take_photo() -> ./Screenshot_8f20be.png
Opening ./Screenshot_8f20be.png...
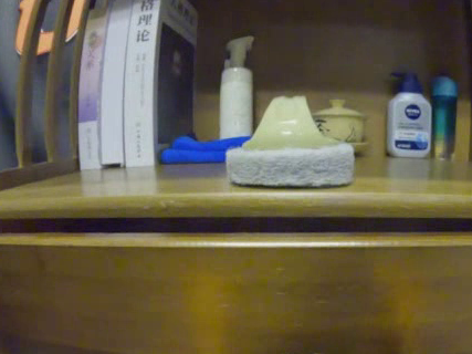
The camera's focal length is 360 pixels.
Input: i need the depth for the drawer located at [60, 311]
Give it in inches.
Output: 5.5
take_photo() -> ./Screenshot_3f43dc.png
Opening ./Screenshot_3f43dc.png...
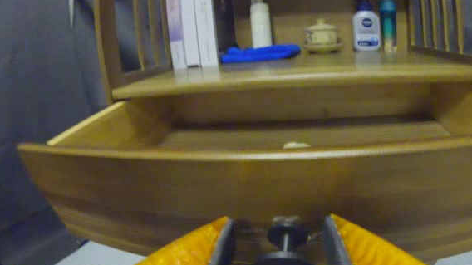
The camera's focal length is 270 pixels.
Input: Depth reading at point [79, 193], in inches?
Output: 7.6
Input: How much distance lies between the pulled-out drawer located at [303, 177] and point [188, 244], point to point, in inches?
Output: 2.7
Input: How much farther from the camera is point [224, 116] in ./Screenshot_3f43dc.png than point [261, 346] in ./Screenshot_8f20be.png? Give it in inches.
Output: 13.5
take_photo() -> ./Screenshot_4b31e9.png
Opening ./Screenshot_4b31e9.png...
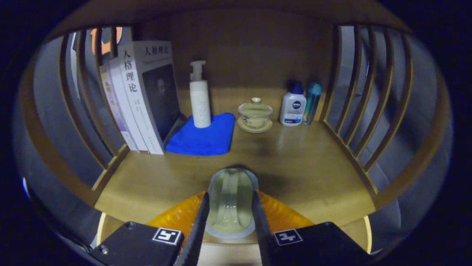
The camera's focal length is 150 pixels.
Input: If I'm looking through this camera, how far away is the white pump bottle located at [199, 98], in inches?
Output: 13.1
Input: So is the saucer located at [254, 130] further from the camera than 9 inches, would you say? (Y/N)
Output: Y
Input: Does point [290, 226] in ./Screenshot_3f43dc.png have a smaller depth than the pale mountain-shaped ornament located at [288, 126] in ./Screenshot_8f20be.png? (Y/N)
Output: Y
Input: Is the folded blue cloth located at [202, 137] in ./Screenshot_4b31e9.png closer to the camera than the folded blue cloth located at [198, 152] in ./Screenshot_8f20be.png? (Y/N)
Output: Y
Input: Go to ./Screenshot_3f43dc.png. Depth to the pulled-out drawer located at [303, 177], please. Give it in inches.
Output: 5.2
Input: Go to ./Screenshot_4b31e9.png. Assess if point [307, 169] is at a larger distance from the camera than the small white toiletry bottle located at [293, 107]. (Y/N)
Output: N
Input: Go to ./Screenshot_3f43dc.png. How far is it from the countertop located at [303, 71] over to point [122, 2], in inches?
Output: 39.5
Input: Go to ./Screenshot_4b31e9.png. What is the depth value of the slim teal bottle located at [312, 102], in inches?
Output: 14.3
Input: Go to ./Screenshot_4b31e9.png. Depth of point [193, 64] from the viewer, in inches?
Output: 12.2
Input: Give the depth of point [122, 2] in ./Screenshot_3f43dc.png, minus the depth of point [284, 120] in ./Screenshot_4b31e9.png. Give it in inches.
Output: 21.4
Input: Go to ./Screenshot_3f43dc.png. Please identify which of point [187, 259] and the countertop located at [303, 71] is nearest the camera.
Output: point [187, 259]
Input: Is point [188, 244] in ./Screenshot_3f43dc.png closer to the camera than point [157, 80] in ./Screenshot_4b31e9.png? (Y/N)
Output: Y
